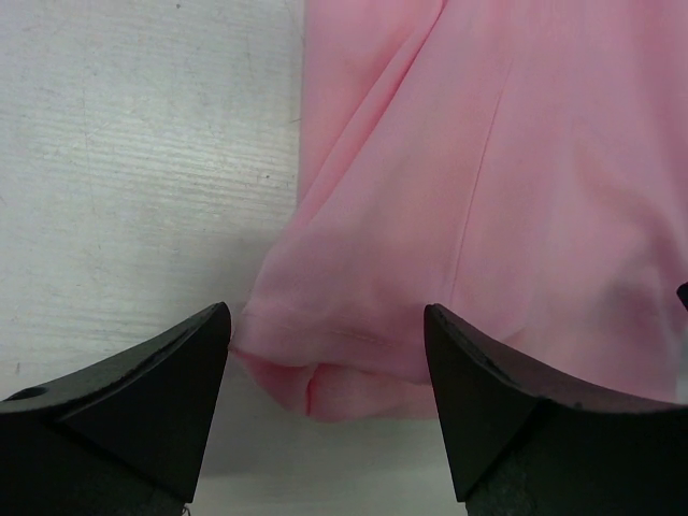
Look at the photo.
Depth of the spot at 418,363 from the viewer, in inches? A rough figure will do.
Roughly 7 inches from the viewpoint.
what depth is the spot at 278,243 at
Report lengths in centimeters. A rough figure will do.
Estimated at 17 centimeters.
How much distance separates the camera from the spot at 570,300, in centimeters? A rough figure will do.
Close to 20 centimeters.
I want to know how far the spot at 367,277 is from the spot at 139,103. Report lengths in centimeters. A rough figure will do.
About 11 centimeters.
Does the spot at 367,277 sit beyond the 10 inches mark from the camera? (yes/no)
no
